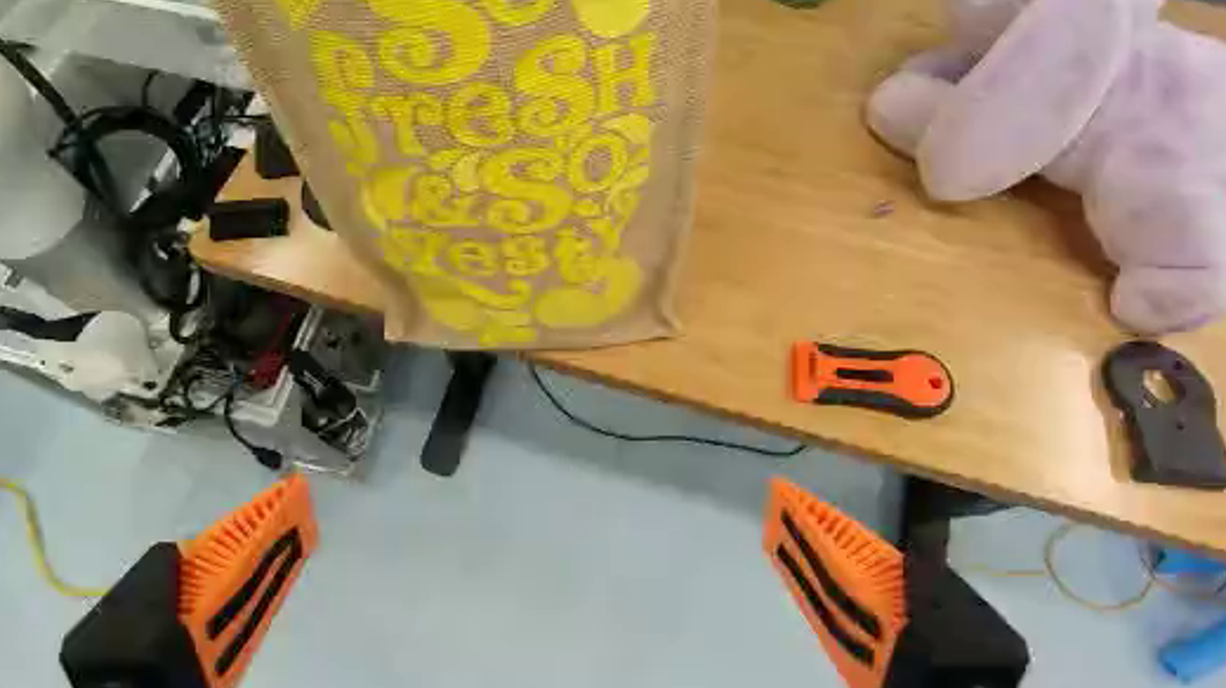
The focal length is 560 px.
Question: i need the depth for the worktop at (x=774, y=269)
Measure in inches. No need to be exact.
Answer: 18in

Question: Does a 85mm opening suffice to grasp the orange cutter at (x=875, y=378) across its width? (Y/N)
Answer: Y

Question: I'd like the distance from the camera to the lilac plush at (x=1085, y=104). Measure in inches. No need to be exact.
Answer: 14in

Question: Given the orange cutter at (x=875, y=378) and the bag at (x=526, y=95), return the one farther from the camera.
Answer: The orange cutter

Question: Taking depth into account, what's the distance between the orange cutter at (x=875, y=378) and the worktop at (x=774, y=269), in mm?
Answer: 113mm

